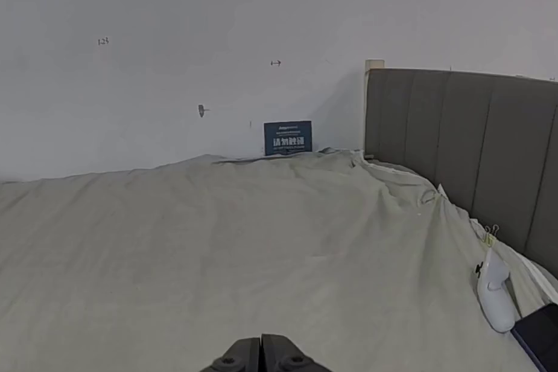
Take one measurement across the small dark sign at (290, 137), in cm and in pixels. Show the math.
True size ≈ 17.6 cm
Opposite edges: (264, 139), (311, 136)
Size in pixels = √((311 − 264)² + (139 − 136)²) = 47 px
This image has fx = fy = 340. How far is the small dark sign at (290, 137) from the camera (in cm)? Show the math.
Depth = focal length × true size ÷ size in pixels = 340 × 17.6 ÷ 47 = 127.3 cm
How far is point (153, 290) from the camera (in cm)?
48.0
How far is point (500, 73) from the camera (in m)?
1.28
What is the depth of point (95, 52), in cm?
105.2
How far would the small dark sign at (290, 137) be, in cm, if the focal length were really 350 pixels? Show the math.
Depth = focal length × true size ÷ size in pixels = 350 × 17.6 ÷ 47 = 131.1 cm
